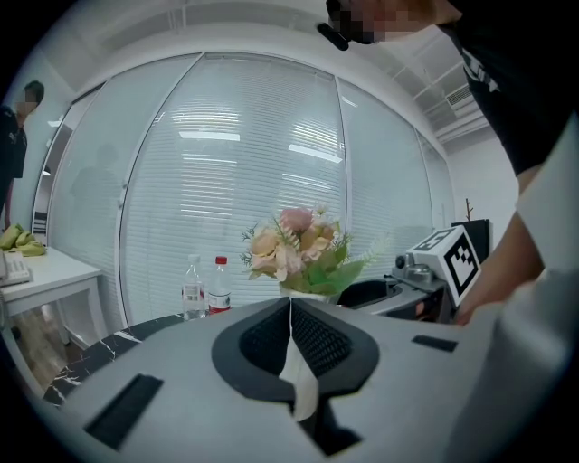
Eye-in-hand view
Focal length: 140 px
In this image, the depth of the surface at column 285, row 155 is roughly 24.2 in.
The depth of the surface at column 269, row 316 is 3.0 in.
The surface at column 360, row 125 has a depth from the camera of 30.3 in.
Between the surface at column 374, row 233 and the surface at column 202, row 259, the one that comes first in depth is the surface at column 202, row 259.
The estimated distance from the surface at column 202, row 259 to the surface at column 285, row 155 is 24.0 in.
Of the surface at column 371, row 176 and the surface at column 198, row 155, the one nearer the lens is the surface at column 198, row 155.
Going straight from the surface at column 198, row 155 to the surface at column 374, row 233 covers 39.8 in.
